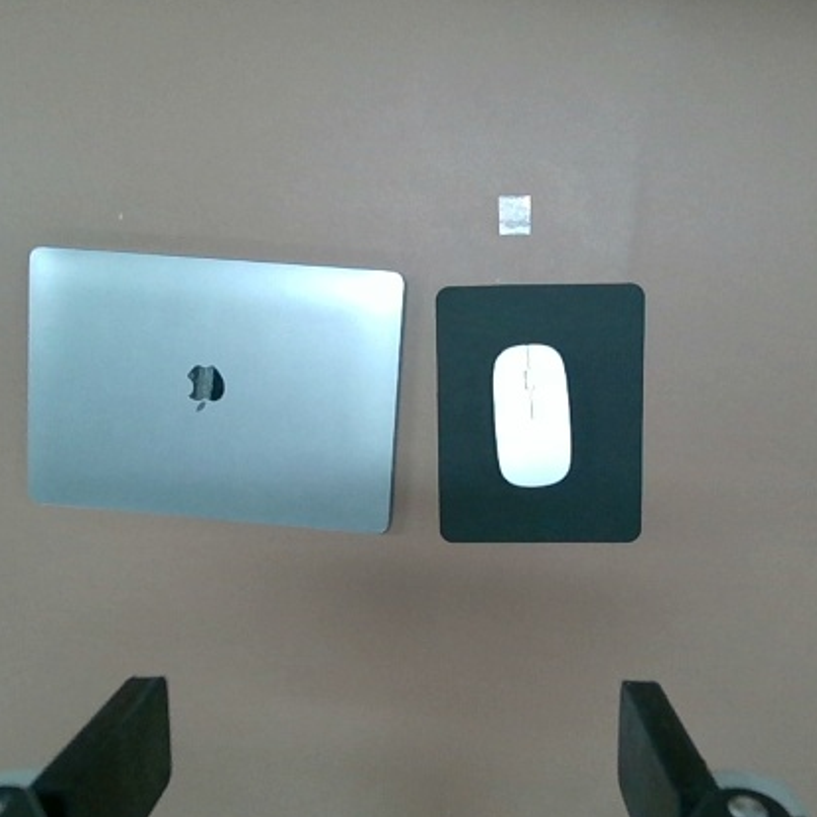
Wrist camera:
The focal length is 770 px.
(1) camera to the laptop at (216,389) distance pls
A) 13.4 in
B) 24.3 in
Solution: B
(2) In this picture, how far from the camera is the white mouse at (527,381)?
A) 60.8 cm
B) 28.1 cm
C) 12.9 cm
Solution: A
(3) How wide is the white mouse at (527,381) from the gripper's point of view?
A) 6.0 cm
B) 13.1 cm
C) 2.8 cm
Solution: A
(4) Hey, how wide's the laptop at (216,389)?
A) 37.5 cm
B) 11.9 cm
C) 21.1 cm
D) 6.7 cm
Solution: C
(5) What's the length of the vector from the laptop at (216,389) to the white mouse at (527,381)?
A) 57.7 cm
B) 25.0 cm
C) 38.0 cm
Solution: B
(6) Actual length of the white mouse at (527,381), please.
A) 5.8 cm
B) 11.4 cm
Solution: B
